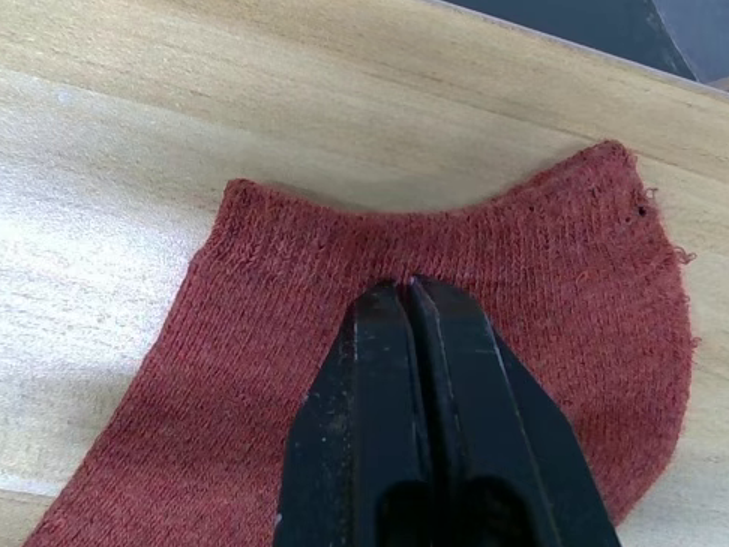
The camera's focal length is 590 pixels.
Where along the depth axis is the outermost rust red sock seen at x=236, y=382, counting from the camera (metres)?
Around 0.100 metres.
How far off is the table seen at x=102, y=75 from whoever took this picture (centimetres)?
It's roughly 9.8 centimetres from the lens.
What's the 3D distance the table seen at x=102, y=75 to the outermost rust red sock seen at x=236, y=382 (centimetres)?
5.8 centimetres or so.
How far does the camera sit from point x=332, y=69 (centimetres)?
Maybe 10.6 centimetres.
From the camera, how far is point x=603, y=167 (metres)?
I'd estimate 0.110 metres.
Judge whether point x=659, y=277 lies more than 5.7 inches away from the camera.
No
